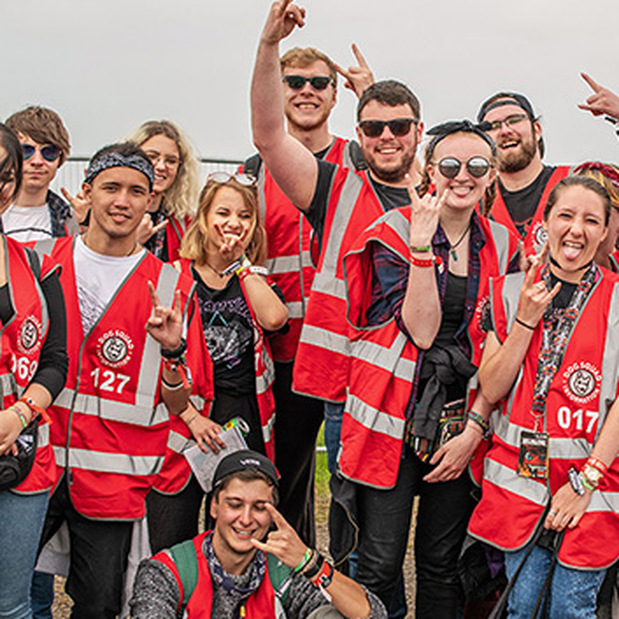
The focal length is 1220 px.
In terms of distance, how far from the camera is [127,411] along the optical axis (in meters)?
4.68

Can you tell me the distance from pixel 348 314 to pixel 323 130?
4.02 feet

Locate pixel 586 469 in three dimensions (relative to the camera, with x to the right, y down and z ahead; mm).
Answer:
(964, 555, 4244)

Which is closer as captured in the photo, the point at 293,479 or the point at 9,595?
the point at 9,595

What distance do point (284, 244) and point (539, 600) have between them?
2.00m

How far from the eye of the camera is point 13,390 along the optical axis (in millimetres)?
4155

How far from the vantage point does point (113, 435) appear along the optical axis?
4.66m

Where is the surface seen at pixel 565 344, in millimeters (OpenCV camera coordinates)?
(917, 126, 4373)

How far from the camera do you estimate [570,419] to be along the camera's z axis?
431cm

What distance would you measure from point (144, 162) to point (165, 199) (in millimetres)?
737

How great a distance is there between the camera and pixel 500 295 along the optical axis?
450cm

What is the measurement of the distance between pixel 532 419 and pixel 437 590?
0.80m

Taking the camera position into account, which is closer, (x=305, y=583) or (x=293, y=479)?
(x=305, y=583)

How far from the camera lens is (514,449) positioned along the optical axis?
439 centimetres

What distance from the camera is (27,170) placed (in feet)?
17.5

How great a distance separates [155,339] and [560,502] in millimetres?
1610

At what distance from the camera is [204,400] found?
4851 millimetres

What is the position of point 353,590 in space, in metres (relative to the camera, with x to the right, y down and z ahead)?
(0.16, 1.01, 4.38)

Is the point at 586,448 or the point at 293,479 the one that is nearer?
the point at 586,448

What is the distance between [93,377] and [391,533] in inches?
50.3

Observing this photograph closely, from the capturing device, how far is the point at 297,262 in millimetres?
5452
